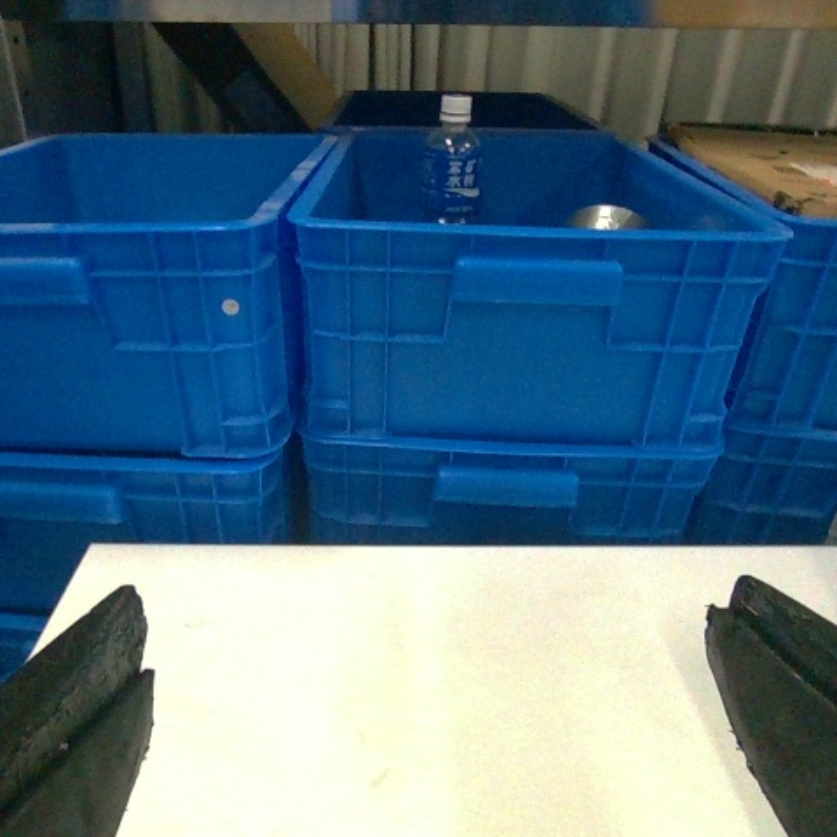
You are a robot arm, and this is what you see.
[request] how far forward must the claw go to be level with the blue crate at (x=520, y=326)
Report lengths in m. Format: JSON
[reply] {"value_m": 0.362}
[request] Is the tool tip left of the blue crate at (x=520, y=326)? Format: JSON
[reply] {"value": true}
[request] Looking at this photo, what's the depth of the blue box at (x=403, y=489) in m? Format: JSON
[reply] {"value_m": 0.537}
